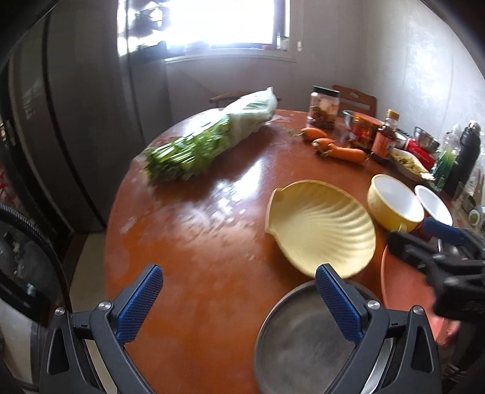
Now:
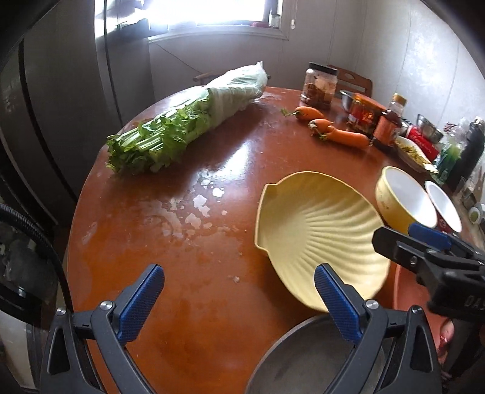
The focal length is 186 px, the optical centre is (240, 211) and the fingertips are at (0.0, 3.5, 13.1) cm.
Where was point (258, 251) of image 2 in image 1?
[269, 238]
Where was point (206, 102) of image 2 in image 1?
[226, 126]
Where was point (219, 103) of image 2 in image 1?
[237, 127]
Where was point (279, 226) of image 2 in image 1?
[286, 222]
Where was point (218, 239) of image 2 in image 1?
[238, 229]
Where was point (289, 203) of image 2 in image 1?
[293, 205]
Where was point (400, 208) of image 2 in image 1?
[387, 208]
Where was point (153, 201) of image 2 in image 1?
[184, 202]
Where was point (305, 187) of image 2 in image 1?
[306, 193]
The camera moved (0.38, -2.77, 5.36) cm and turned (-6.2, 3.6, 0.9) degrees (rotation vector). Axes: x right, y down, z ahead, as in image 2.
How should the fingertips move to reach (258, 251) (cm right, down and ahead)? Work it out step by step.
Same point in image 1: (269, 238)
Lens distortion: small
Without the rotation = (269, 238) rotated by (6.2, -3.6, -0.9) degrees = (257, 217)
Disparity in y = 217 - 251 = -34 px
Pixels from centre = 217 - 211 = 6 px
Depth = (focal length * move down - pixels from centre * move ahead) / disparity = (186 * (-2.77) - 6 * 5.36) / (-34) = (-515.22 - 32.16) / (-34) = -547.38 / (-34) = 16.1 cm
Right of the camera = (x - centre x) * depth / focal length = (258 - 240) * 16.1 / 186 = 1.6 cm
Down from the camera = (y - centre y) * depth / focal length = (251 - 211) * 16.1 / 186 = 3.5 cm
From the fingertips = (right, down, depth) - fingertips = (1.6, 3.5, 16.1) - (0.0, 3.5, 13.1) = (1.6, 0.0, 3.0) cm
Between the fingers? no
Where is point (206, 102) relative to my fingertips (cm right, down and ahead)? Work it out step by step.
Same point in image 1: (226, 126)
Lens distortion: too large to triangulate
Depth: about 24.0 cm
Right of the camera: about -5.1 cm
Down from the camera: about -16.2 cm
From the fingertips = (right, down, depth) - fingertips = (-5.1, -16.2, 24.0) - (0.0, 3.5, 13.1) = (-5.1, -19.7, 10.9) cm
Between the fingers? no
